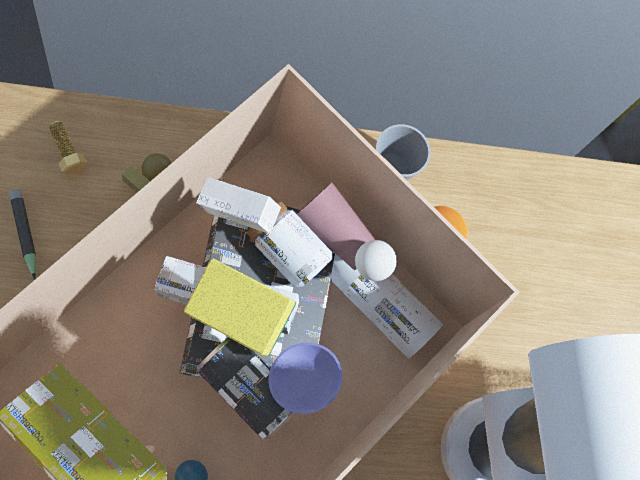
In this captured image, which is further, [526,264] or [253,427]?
[526,264]

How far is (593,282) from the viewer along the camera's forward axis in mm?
1472

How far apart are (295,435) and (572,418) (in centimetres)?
57.8

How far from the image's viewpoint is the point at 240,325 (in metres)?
1.18

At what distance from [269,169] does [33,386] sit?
0.47 metres

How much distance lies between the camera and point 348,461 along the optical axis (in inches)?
46.08

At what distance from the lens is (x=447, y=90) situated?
189.9 cm

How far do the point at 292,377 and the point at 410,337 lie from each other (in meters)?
0.21

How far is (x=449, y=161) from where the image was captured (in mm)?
1490

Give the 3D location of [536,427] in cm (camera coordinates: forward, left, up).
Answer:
(96.0, -20.7, -17.9)

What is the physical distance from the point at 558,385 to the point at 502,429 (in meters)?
0.36

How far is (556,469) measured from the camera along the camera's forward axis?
840 millimetres

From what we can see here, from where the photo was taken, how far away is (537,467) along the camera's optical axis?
3.564 feet

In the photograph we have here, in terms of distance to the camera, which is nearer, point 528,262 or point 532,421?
point 532,421

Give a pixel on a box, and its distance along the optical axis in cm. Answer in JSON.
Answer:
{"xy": [238, 205], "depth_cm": 121.1}

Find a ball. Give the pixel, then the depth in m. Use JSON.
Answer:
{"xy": [375, 260], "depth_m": 1.241}

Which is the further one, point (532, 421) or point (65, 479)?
point (65, 479)

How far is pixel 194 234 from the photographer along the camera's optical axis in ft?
4.58

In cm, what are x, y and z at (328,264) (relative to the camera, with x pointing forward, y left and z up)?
(133.3, -1.1, -3.2)
